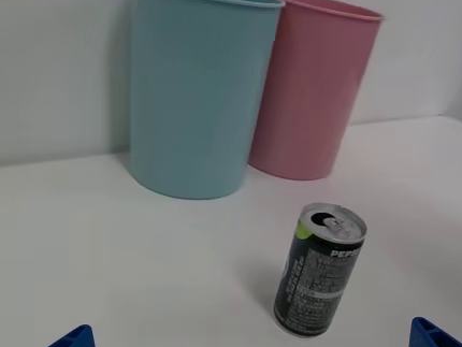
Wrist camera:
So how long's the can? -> 11.1 cm.
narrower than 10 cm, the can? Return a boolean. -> True
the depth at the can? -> 31.8 cm.
